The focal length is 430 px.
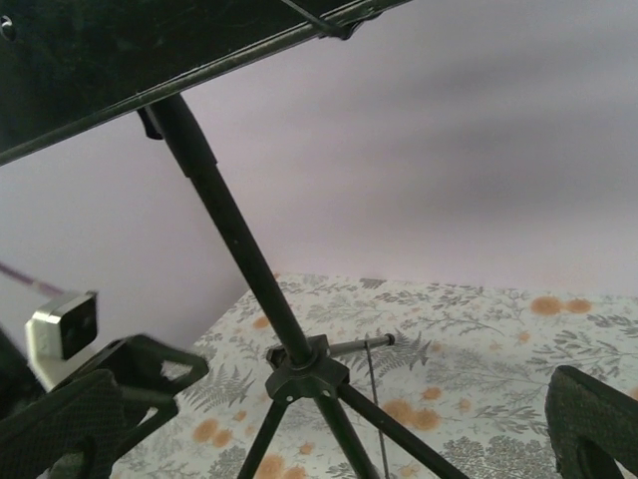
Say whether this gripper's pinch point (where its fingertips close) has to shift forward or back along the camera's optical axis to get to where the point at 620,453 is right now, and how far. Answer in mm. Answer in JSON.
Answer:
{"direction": "back", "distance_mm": 25}

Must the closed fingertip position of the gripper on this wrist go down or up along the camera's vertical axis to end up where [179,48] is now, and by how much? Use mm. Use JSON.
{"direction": "up", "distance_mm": 114}

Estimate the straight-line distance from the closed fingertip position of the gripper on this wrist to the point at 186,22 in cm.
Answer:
15.5

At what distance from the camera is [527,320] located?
1.915 feet

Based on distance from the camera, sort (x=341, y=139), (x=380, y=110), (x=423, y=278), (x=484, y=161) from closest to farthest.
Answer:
1. (x=484, y=161)
2. (x=380, y=110)
3. (x=341, y=139)
4. (x=423, y=278)

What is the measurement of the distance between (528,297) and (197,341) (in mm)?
610

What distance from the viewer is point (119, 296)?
802mm

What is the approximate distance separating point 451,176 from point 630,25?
0.26 meters

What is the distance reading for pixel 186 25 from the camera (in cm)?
17.3

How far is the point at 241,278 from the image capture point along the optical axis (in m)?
1.02

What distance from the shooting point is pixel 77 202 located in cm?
74.9

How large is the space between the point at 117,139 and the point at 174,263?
26.4cm

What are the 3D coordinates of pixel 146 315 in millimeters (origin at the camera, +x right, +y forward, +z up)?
(-337, 839, -149)

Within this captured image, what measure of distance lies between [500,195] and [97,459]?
0.58m

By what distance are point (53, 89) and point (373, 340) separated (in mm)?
546

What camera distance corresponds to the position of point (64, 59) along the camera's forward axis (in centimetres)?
20.4

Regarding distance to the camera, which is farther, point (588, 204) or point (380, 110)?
point (380, 110)

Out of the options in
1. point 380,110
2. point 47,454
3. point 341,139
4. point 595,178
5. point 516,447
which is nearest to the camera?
point 47,454

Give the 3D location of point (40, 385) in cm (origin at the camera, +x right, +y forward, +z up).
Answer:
(-24.0, 37.0, -12.6)

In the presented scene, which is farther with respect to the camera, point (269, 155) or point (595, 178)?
point (269, 155)

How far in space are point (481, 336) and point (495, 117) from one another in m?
0.29

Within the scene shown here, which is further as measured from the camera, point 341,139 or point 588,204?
point 341,139

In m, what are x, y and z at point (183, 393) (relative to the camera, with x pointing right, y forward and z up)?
(-0.231, 0.732, -0.263)

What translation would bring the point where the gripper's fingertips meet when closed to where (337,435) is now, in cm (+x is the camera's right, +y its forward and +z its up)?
(1.2, 27.3, -13.5)

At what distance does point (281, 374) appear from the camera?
335 mm

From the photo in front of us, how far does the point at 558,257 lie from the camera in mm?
578

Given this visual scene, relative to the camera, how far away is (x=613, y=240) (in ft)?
1.72
